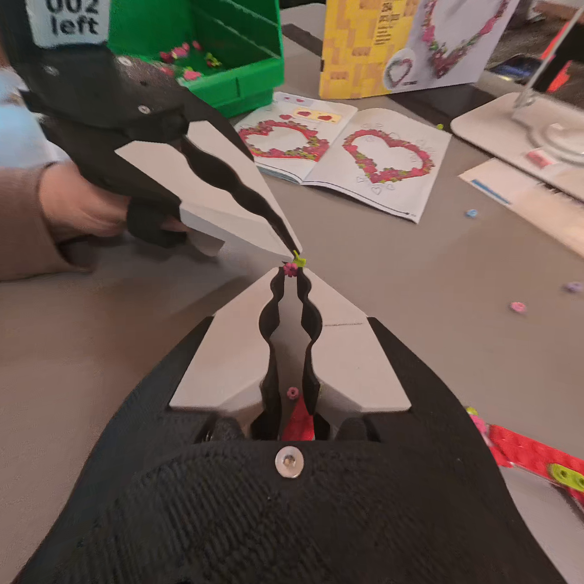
From the viewpoint, the spot at (318, 359) is farther than the spot at (504, 505) by approximately 3.1 centimeters.
In the comparison between the spot at (522, 143) and the spot at (487, 214), the closer to the camera is the spot at (487, 214).
The range from the camera to the spot at (555, 521) is 12.6 centimeters.
Along the camera's viewing axis, the spot at (328, 211) is 24.2 centimeters out.
